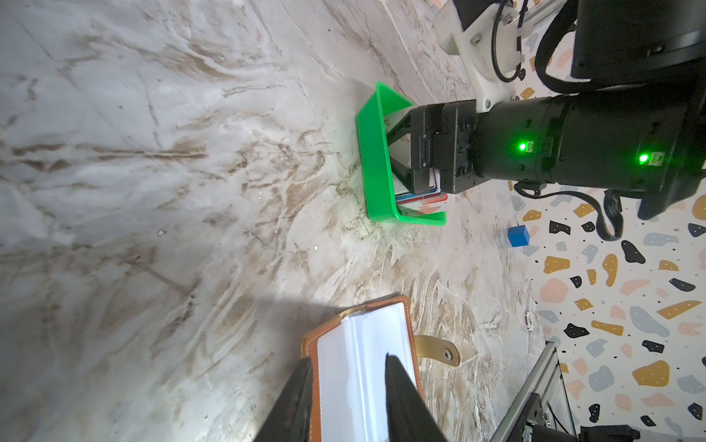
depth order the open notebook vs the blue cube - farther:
The blue cube.
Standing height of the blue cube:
0.030 m.
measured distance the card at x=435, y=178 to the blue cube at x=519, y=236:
0.424 m.
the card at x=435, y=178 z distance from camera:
0.216 m.
